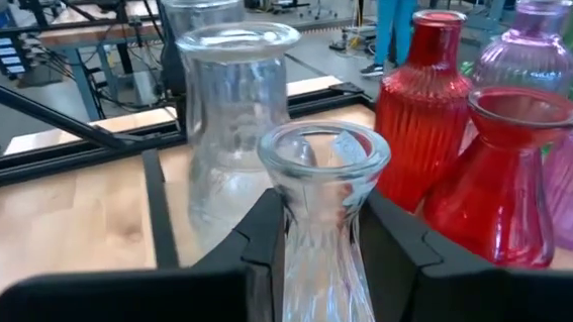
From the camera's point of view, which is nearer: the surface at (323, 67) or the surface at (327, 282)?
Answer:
the surface at (327, 282)
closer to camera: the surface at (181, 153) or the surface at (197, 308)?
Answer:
the surface at (197, 308)
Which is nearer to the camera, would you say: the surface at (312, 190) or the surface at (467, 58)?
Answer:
the surface at (312, 190)
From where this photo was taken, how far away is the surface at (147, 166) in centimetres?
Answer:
24.4 centimeters
